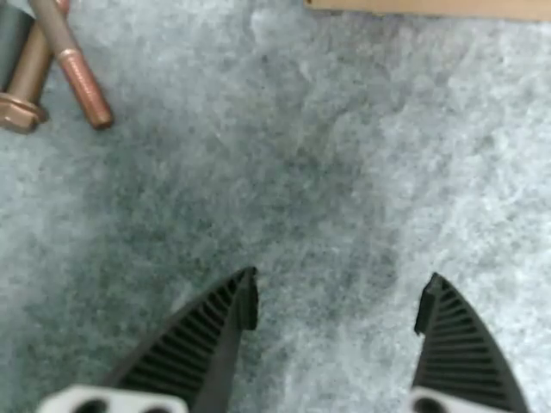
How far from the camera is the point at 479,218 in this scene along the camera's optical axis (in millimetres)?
136

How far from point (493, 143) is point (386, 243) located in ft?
0.173

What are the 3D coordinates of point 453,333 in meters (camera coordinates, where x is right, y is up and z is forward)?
(0.041, -0.031, 0.096)

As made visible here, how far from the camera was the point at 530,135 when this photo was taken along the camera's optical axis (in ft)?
0.456

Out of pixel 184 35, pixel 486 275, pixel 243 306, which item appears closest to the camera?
pixel 243 306

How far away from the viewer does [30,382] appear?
0.140m

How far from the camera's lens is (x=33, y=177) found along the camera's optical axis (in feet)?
0.497

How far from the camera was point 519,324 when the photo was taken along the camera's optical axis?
130mm

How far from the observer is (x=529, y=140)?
0.455 feet

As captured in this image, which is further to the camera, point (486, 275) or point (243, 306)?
point (486, 275)

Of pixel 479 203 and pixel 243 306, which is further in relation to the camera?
pixel 479 203

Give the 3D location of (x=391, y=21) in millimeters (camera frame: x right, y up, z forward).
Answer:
(41, 72, 150)

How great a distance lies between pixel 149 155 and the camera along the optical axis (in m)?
0.148

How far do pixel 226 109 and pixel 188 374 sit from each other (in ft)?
0.320

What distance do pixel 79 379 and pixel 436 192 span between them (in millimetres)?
144

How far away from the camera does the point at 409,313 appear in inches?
5.25

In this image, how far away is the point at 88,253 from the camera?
145mm

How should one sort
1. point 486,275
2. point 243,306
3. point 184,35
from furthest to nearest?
point 184,35 → point 486,275 → point 243,306

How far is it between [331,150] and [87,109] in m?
0.093

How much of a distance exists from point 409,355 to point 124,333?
100 mm

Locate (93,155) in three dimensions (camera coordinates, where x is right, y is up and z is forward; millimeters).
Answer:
(-74, 20, 150)

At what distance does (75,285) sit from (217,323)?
2.87 inches
